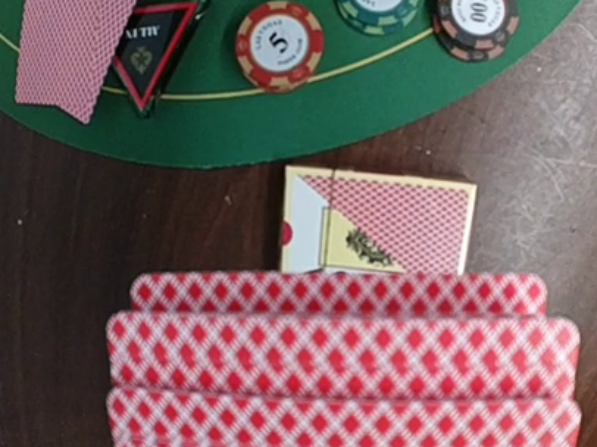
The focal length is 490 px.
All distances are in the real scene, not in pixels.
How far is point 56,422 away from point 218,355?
32.9 cm

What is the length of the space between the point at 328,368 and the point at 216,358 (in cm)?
1.4

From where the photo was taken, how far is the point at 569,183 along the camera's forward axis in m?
0.234

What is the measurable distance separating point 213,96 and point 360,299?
19.8cm

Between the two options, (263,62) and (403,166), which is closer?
(263,62)

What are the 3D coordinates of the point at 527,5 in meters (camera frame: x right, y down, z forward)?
(0.113, -0.112, 0.215)

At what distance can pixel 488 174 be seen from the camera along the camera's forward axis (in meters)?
0.239

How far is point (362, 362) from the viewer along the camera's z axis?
0.059 metres

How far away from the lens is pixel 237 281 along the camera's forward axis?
7.1cm

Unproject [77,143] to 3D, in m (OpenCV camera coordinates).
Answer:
(-0.125, -0.047, 0.260)

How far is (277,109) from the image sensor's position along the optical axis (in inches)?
9.56

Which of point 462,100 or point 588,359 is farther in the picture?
point 588,359

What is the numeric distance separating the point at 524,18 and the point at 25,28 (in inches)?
10.76

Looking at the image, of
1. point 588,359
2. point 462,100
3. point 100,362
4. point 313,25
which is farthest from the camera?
point 100,362

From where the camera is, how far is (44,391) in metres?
0.308

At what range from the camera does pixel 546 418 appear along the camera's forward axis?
0.053 meters

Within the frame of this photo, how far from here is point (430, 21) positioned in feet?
0.734

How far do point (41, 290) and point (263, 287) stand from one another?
0.272 m

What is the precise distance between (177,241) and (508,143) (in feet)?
0.603

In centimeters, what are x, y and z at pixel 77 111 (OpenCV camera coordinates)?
(-11.9, -6.2, 24.5)

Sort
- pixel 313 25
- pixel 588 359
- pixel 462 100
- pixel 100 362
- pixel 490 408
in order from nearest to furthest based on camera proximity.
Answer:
pixel 490 408 → pixel 313 25 → pixel 462 100 → pixel 588 359 → pixel 100 362

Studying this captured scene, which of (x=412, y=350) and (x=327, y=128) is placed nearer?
(x=412, y=350)

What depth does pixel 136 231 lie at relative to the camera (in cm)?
27.0
